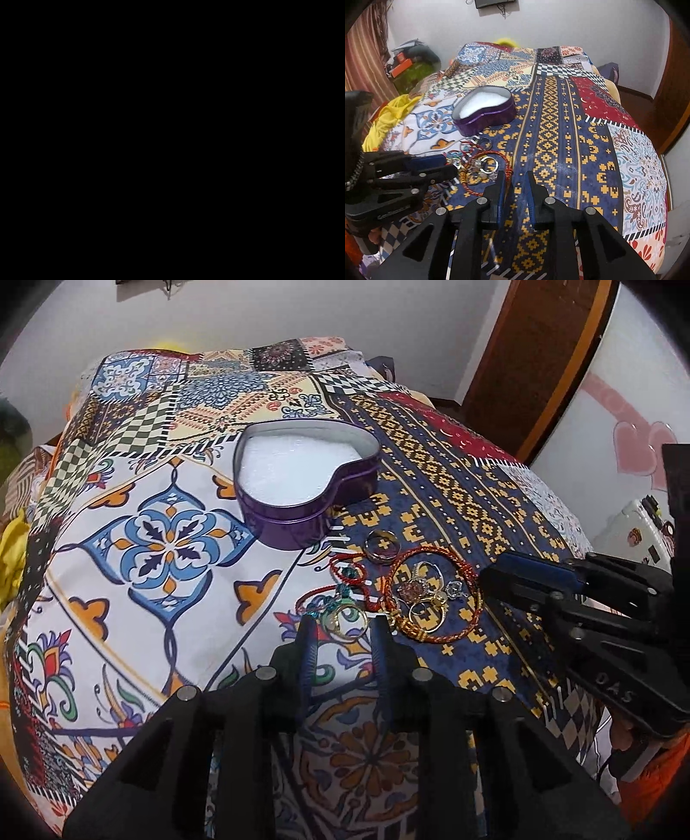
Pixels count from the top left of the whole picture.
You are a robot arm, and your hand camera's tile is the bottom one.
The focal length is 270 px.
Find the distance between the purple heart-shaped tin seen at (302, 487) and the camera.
About 14.6 cm from the camera.
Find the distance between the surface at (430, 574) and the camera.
About 15.0 cm from the camera.
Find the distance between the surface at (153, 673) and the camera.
About 7.5 cm from the camera.
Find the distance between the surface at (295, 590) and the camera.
About 13.8 cm from the camera.
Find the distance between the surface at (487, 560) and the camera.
About 15.8 cm from the camera.
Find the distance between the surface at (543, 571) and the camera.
About 11.2 cm from the camera.
